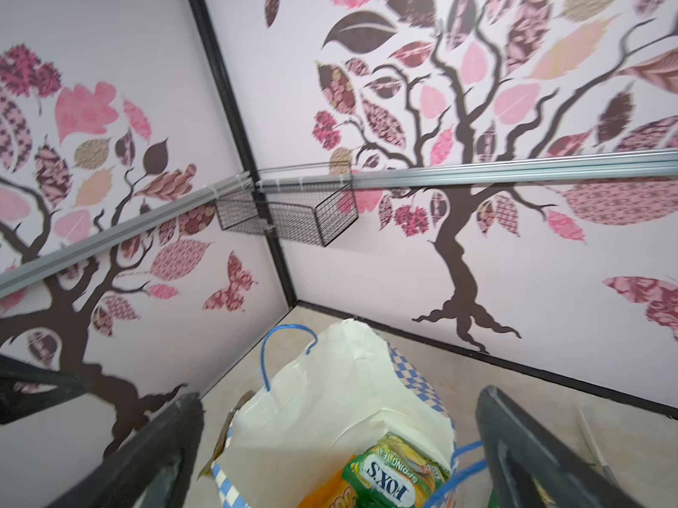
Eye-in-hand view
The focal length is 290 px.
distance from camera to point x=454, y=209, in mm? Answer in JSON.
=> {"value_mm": 605}
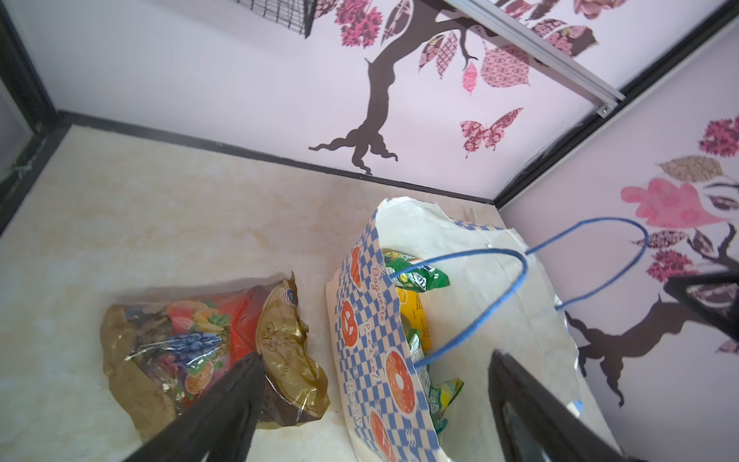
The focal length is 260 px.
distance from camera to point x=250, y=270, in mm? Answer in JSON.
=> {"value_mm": 451}
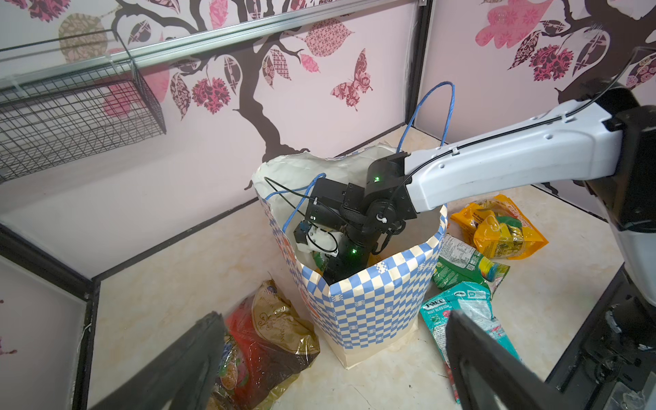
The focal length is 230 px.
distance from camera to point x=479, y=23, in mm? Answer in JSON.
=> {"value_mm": 674}
